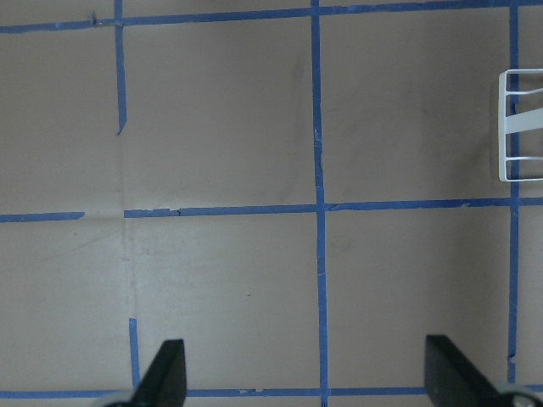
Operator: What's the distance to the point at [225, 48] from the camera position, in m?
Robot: 0.487 metres
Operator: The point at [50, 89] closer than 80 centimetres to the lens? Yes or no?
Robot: Yes
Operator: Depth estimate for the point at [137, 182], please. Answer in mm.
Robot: 503 millimetres
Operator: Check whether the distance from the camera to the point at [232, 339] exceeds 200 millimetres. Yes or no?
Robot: Yes
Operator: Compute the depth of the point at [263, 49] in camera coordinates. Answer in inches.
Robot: 19.1 inches
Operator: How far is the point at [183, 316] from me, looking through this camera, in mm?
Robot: 513 millimetres
